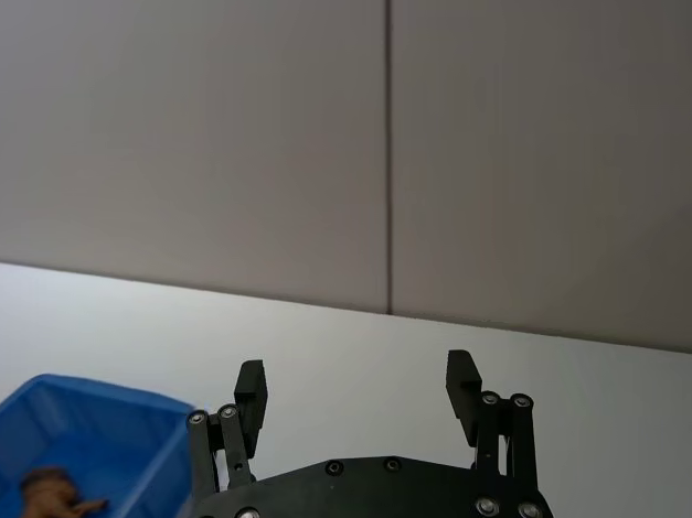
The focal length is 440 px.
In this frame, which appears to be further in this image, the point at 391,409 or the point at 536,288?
the point at 536,288

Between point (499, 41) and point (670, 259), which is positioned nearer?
point (499, 41)

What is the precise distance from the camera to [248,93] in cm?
48.5

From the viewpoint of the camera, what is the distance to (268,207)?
556mm

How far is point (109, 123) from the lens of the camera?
0.563 meters

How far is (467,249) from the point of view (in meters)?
0.502

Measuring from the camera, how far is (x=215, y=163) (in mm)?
546

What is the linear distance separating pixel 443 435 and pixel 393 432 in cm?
4.7

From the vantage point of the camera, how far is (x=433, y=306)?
21.89 inches

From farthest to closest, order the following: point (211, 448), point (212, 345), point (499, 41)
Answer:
point (212, 345) > point (499, 41) > point (211, 448)

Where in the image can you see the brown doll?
(56, 495)

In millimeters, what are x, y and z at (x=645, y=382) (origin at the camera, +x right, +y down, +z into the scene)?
(311, 129, 451)

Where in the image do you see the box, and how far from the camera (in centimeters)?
(93, 396), 38.8 centimeters

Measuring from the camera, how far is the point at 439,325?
551mm

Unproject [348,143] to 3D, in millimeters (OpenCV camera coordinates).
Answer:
(2, -128, 481)

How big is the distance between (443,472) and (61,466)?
1.409ft

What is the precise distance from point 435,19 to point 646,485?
1.449ft

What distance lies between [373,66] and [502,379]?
0.354 meters

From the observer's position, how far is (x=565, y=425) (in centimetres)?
41.2
